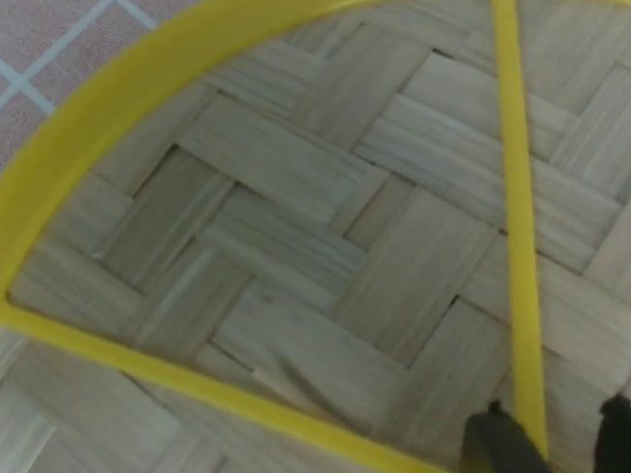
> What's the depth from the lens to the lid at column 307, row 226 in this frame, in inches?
Close to 5.9 inches.
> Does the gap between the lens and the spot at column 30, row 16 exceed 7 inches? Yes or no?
Yes.
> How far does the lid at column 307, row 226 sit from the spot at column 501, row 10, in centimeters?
Roughly 5.3 centimeters in a straight line.
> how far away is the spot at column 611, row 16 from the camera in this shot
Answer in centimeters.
16.2 centimeters from the camera.
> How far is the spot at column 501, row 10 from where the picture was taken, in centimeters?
It's about 16.2 centimeters away.
